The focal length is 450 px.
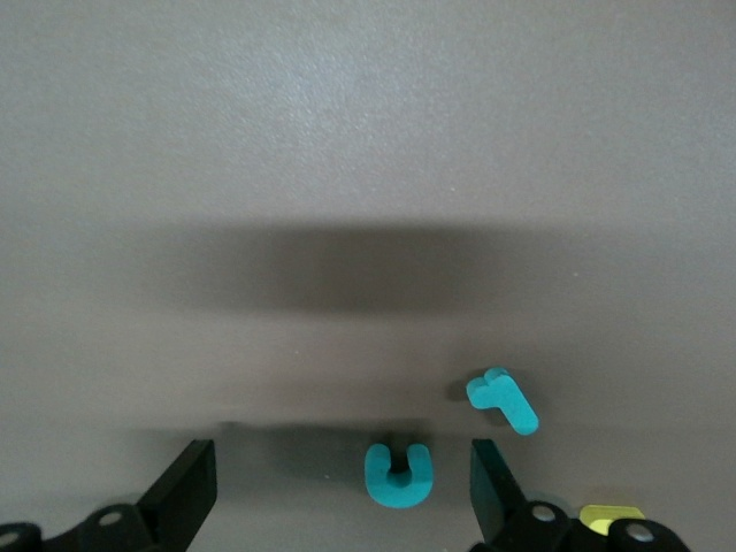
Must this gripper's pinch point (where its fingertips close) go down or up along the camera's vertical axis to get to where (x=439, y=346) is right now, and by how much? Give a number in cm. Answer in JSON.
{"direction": "up", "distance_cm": 3.9}

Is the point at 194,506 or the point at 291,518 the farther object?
the point at 291,518

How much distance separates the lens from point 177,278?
148 mm

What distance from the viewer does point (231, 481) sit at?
0.543 ft

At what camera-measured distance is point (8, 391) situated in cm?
15.6

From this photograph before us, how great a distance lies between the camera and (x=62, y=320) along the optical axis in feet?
0.495

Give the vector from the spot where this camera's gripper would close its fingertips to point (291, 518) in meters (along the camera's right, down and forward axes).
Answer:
(-0.020, 0.029, 0.005)

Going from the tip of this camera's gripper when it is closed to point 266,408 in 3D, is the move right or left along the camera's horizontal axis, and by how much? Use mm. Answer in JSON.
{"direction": "left", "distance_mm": 27}

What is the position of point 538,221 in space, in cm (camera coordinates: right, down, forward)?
(5.5, -2.0, 14.6)

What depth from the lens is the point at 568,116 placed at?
139mm

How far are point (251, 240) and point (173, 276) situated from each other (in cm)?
2.9

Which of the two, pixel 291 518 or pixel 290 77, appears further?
pixel 291 518

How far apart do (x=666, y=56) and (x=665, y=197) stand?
0.140 ft

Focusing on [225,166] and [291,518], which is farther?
[291,518]

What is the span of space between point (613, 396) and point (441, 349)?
6.6cm

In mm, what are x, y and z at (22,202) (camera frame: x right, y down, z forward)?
(-113, -25, 142)

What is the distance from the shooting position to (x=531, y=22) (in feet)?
0.437

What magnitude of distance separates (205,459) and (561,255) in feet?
0.440

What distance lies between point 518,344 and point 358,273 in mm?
61

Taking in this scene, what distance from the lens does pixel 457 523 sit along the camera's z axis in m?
0.171

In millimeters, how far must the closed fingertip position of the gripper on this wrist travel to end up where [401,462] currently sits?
22

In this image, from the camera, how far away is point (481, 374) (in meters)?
0.158

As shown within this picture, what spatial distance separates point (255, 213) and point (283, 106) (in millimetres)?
34

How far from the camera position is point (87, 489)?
16.6cm

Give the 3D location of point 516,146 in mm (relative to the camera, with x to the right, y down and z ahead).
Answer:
(46, -43, 141)
